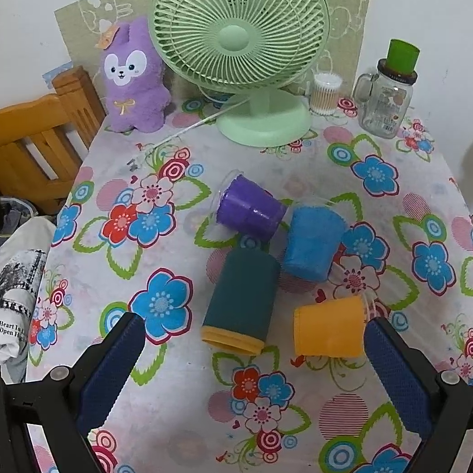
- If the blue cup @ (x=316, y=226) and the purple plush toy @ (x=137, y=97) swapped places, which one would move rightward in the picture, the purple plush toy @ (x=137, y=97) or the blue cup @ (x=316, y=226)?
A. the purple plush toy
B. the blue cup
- A. the purple plush toy
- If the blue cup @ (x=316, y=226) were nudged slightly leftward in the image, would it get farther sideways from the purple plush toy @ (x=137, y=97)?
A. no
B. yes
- A. no
